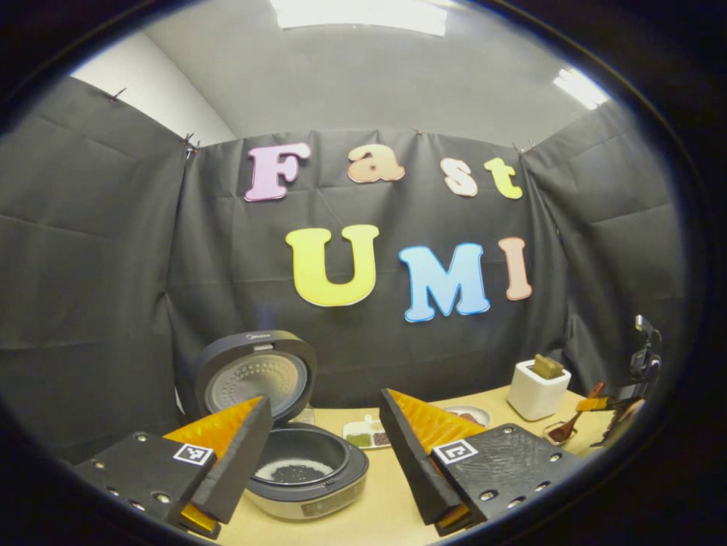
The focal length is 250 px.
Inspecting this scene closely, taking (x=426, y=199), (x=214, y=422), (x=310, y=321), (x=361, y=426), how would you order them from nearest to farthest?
(x=214, y=422) < (x=361, y=426) < (x=310, y=321) < (x=426, y=199)

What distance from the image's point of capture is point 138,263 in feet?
2.032

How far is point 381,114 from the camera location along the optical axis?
7.237 ft

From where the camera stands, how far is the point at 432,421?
0.104m

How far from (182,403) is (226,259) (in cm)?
78.4

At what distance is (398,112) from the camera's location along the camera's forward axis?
2134 mm

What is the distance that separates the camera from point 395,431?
0.344ft

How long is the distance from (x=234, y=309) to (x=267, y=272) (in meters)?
0.210

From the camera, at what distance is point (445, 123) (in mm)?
2204

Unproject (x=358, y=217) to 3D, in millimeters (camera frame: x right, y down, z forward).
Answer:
(-15, -256, 959)

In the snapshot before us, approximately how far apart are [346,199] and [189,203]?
2.411 feet

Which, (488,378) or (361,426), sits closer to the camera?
(361,426)

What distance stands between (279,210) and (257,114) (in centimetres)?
234.2

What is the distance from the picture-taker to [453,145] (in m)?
1.122

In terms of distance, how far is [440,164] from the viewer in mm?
1070

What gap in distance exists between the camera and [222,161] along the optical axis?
947mm

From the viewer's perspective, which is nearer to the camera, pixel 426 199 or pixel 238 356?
pixel 238 356

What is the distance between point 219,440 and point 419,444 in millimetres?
95

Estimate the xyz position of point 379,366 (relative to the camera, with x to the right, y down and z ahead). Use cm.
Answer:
(7.0, 40.3, 86.1)

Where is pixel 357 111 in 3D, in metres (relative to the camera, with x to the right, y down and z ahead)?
(0.023, -2.056, 2.167)

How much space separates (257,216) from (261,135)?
594mm

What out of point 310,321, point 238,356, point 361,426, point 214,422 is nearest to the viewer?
point 214,422

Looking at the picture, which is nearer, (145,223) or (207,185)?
(145,223)
